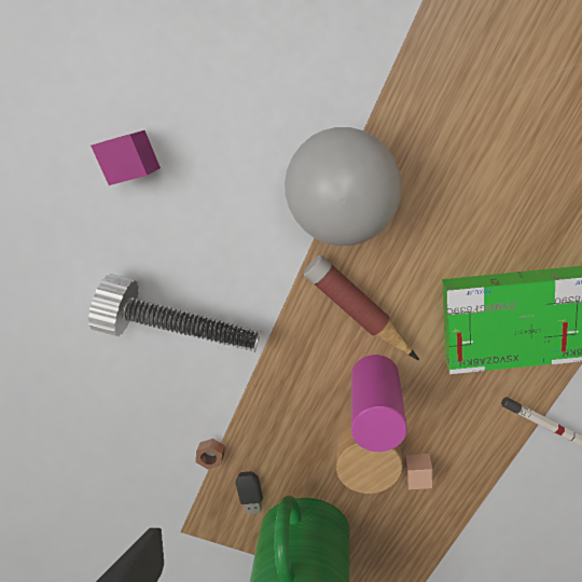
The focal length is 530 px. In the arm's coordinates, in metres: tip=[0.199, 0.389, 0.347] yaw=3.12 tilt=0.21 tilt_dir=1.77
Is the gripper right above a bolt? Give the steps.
Bolt: at (125, 306)
Going straight down, the gripper lands at: (360, 232)
Error right in the picture ≈ -0.150 m
Error up in the picture ≈ -0.040 m
Picture right, in the arm's axes = (cos(yaw), sin(yaw)) = (cos(3.12), sin(3.12)) = (-1.000, 0.022)
Picture up, in the arm's axes = (-sin(yaw), cos(yaw)) = (-0.022, -1.000)
Move = error right × picture right + error up × picture up = -0.150 × (-1.000, 0.022) + (-0.040) × (-0.022, -1.000) = (0.151, 0.037) m
New position = tip + move = (0.199, 0.389) + (0.151, 0.037) = (0.350, 0.426) m
Length of the move = √(0.151² + 0.037²) = 0.155 m
Lined up (within 0.02 m)? 0.155 ≥ 0.02, so no
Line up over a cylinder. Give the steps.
Cylinder: at (377, 404)
Going straight down, the gripper lands at: (360, 232)
Error right in the picture ≈ 0.009 m
Error up in the picture ≈ -0.092 m
Picture right, in the arm's axes = (cos(yaw), sin(yaw)) = (cos(3.12), sin(3.12)) = (-1.000, 0.022)
Picture up, in the arm's axes = (-sin(yaw), cos(yaw)) = (-0.022, -1.000)
Move = error right × picture right + error up × picture up = 0.009 × (-1.000, 0.022) + (-0.092) × (-0.022, -1.000) = (-0.007, 0.092) m
New position = tip + move = (0.199, 0.389) + (-0.007, 0.092) = (0.192, 0.481) m
Length of the move = √((-0.007)² + 0.092²) = 0.092 m
Lined up already (within 0.02 m)? 0.092 ≥ 0.02, so no
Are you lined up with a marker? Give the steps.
Marker: at (355, 303)
Going straight down, the gripper lands at: (360, 232)
Error right in the picture ≈ -0.004 m
Error up in the picture ≈ -0.044 m
Picture right, in the arm's axes = (cos(yaw), sin(yaw)) = (cos(3.12), sin(3.12)) = (-1.000, 0.022)
Picture up, in the arm's axes = (-sin(yaw), cos(yaw)) = (-0.022, -1.000)
Move = error right × picture right + error up × picture up = -0.004 × (-1.000, 0.022) + (-0.044) × (-0.022, -1.000) = (0.005, 0.044) m
New position = tip + move = (0.199, 0.389) + (0.005, 0.044) = (0.204, 0.433) m
Length of the move = √(0.005² + 0.044²) = 0.044 m
Lined up (within 0.02 m)? 0.044 ≥ 0.02, so no
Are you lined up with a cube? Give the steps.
Cube: at (126, 157)
Going straight down, the gripper lands at: (360, 232)
Error right in the picture ≈ -0.133 m
Error up in the picture ≈ 0.052 m
Picture right, in the arm's axes = (cos(yaw), sin(yaw)) = (cos(3.12), sin(3.12)) = (-1.000, 0.022)
Picture up, in the arm's axes = (-sin(yaw), cos(yaw)) = (-0.022, -1.000)
Move = error right × picture right + error up × picture up = -0.133 × (-1.000, 0.022) + 0.052 × (-0.022, -1.000) = (0.132, -0.055) m
New position = tip + move = (0.199, 0.389) + (0.132, -0.055) = (0.331, 0.334) m
Length of the move = √(0.132² + (-0.055)²) = 0.143 m
Lined up (within 0.02 m)? 0.143 ≥ 0.02, so no
